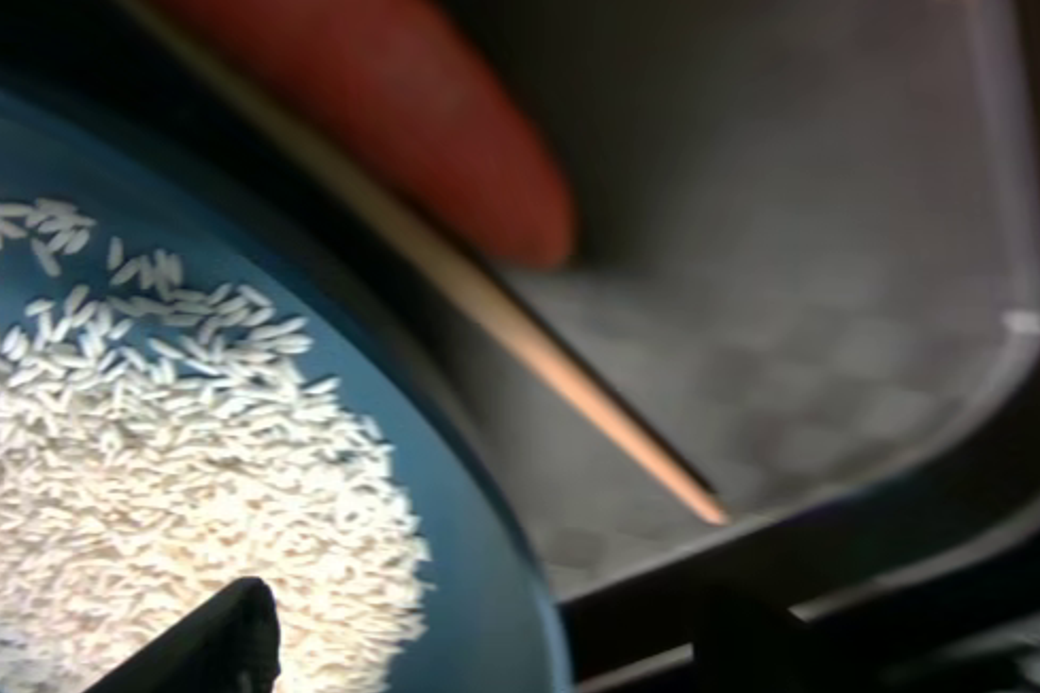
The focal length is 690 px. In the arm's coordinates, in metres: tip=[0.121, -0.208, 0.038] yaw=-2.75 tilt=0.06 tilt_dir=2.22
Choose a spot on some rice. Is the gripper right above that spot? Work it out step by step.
Rice: at (101, 475)
Where the gripper would land: (478, 425)
Gap right in the image: about -0.073 m
Gap up in the image: about -0.008 m
Image right, in the arm's axes = (cos(yaw), sin(yaw)) = (cos(-2.75), sin(-2.75)) = (-0.924, -0.382)
Image up, in the arm's axes = (-sin(yaw), cos(yaw)) = (0.382, -0.924)
Move = gap right * image right + gap up * image up = -0.073 * (-0.924, -0.382) + (-0.008) * (0.382, -0.924) = (0.064, 0.035) m
New position = tip + move = (0.121, -0.208) + (0.064, 0.035) = (0.185, -0.173) m
Distance to move = sqrt(0.064^2 + 0.035^2) = 0.073 m
Lined up (within 0.02 m)? 0.073 >= 0.02, so no
